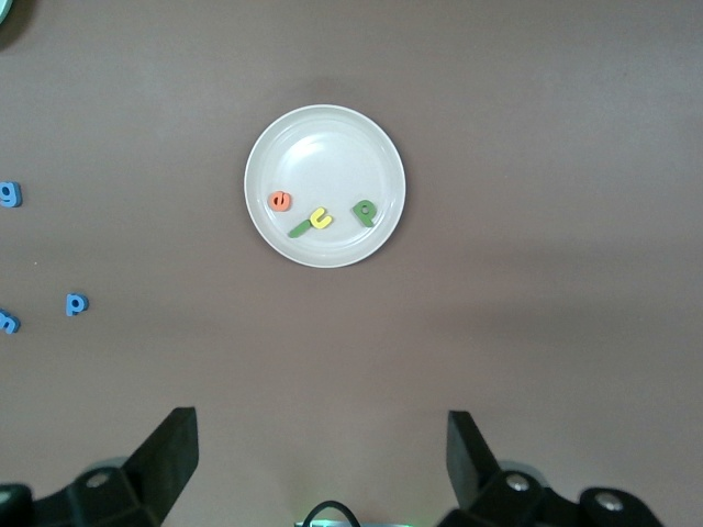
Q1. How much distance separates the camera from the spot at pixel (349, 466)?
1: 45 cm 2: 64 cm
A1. 2

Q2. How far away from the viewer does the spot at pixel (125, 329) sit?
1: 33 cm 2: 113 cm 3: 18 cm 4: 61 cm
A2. 4

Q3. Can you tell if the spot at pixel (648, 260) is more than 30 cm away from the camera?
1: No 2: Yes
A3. 2

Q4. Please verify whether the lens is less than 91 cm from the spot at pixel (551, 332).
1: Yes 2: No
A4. 1

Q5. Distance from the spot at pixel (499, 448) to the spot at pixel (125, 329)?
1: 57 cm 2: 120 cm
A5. 1

